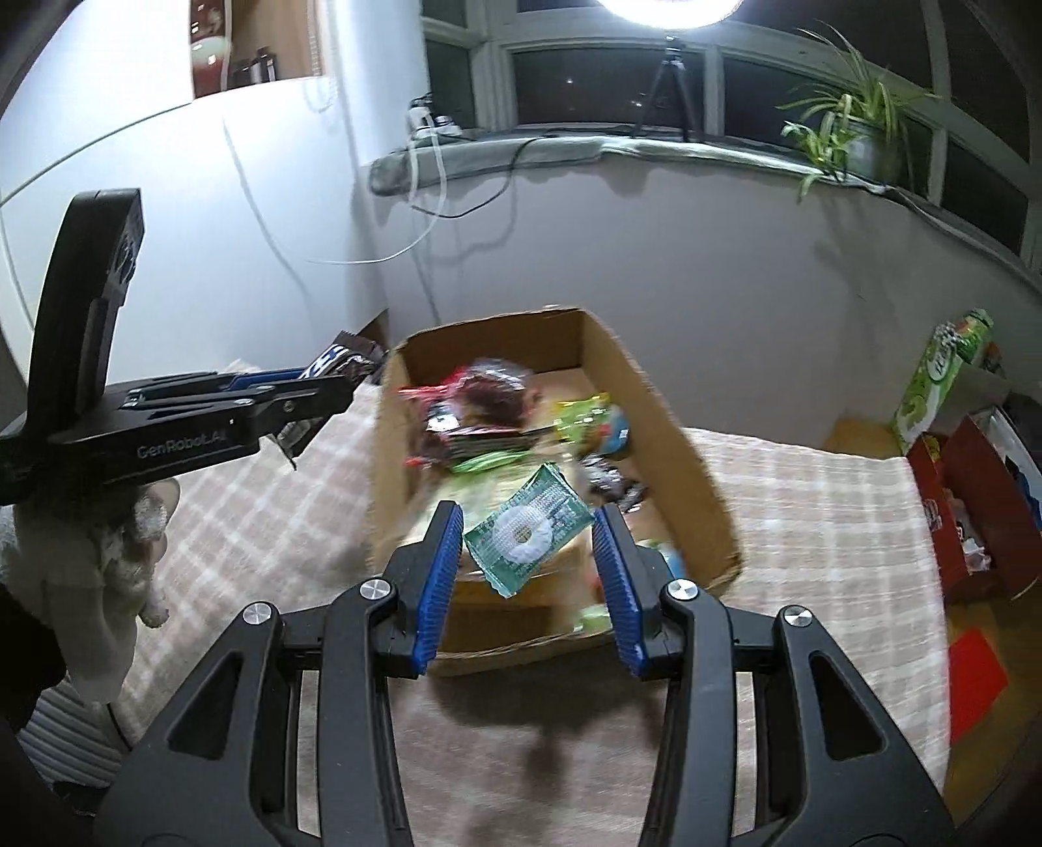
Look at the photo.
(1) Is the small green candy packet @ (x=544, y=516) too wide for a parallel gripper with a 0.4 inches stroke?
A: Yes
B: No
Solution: A
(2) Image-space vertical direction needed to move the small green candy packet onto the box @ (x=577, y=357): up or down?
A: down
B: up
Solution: B
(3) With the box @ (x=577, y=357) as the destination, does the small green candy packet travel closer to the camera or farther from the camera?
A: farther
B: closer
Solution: A
